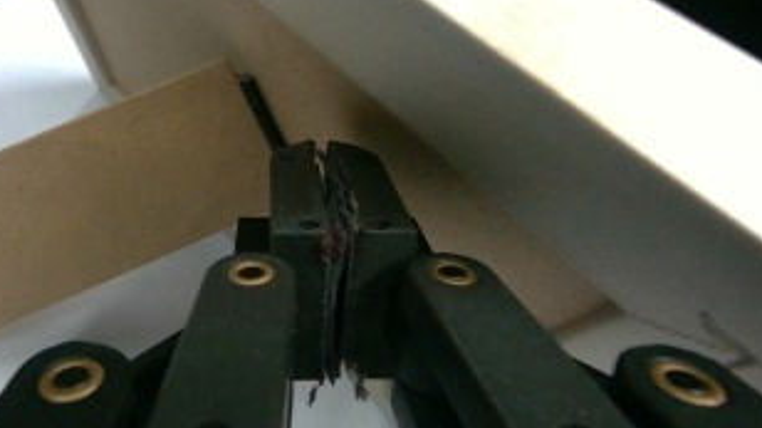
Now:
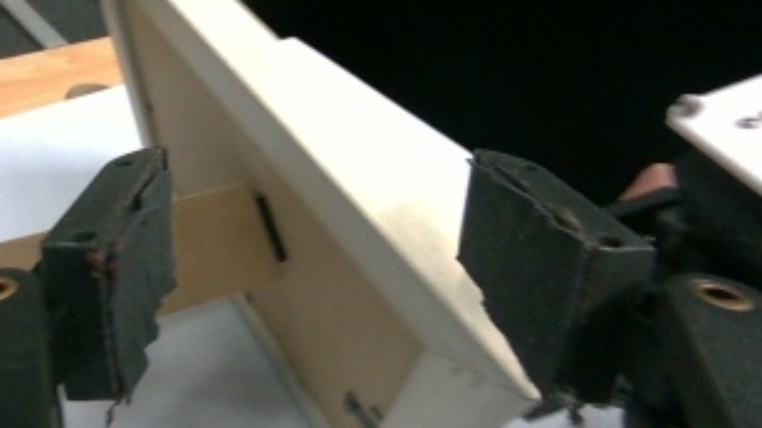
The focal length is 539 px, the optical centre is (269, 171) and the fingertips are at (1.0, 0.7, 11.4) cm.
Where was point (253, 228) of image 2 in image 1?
[243, 130]
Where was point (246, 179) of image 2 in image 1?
[223, 55]
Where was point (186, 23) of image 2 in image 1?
out of view
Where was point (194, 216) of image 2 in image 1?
[150, 123]
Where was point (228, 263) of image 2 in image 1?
[215, 188]
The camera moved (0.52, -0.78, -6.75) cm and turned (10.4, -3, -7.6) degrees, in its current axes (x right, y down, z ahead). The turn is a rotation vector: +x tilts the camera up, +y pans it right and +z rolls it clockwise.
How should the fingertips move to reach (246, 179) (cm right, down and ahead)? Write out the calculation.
Match in image 1: (223, 55)
Lens distortion: small
Without the rotation = (223, 55) rotated by (-10.4, 3, 7.6) degrees = (261, 151)
Shift in y = 151 − 179 = -28 px
Pixels from centre = 151 − 171 = -20 px
Depth = (focal length × move down − pixels from centre × move ahead) ÷ shift = (539 × (-0.78) − (-20) × (-6.75)) ÷ (-28) = (-420.42 − 135) ÷ (-28) = -555.42 ÷ (-28) = 19.8 cm
Right of the camera = (x − centre x) × depth ÷ focal length = (246 − 269) × 19.8 ÷ 539 = -0.8 cm
Down from the camera = (y − centre y) × depth ÷ focal length = (179 − 171) × 19.8 ÷ 539 = 0.3 cm
From the fingertips = (right, down, depth) − fingertips = (-0.8, 0.3, 19.8) − (1.0, 0.7, 11.4) = (-1.8, -0.4, 8.4) cm
Between the fingers? no
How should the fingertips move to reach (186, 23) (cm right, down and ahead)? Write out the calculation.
Match in image 1: out of view, so can't triangulate
Depth by eye ≈ 17.1 cm
Right of the camera = (x − centre x) × depth ÷ focal length = (186 − 269) × 17.1 ÷ 539 = -2.6 cm
Down from the camera = (y − centre y) × depth ÷ focal length = (23 − 171) × 17.1 ÷ 539 = -4.7 cm
From the fingertips = (right, down, depth) − fingertips = (-2.6, -4.7, 17.1) − (1.0, 0.7, 11.4) = (-3.6, -5.4, 5.7) cm
Between the fingers? no
